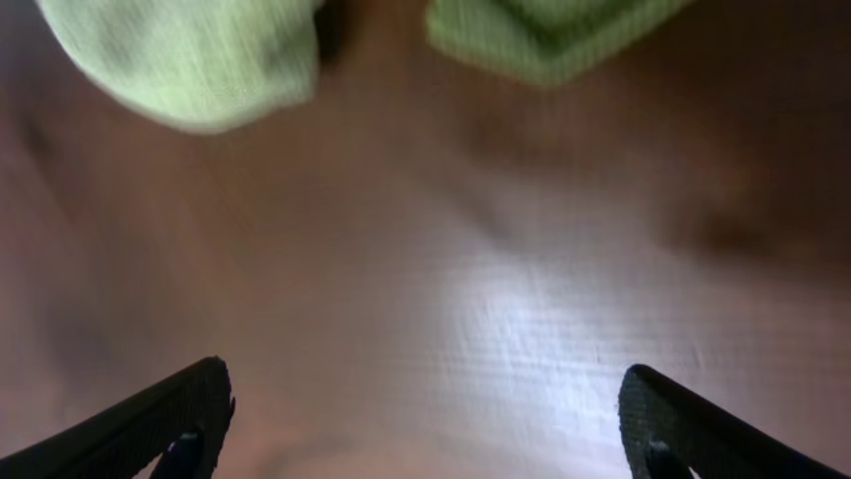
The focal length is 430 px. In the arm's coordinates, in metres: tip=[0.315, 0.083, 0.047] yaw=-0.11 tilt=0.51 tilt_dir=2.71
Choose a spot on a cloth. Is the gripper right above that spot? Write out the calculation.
Cloth: at (536, 40)
Spot straight below the gripper: (505, 300)
Offset right in the picture ~ 0.007 m
Offset up in the picture ~ 0.078 m
Picture right, in the arm's axes = (cos(yaw), sin(yaw)) = (cos(-0.11), sin(-0.11)) = (0.994, -0.110)
Picture up, in the arm's axes = (-sin(yaw), cos(yaw)) = (0.110, 0.994)
Move = offset right * picture right + offset up * picture up = 0.007 * (0.994, -0.110) + 0.078 * (0.110, 0.994) = (0.016, 0.077) m
Goal = tip + move = (0.315, 0.083) + (0.016, 0.077) = (0.331, 0.160) m
Length of the move = sqrt(0.016**2 + 0.077**2) = 0.079 m
Lined up (within 0.02 m)? 0.079 >= 0.02, so no
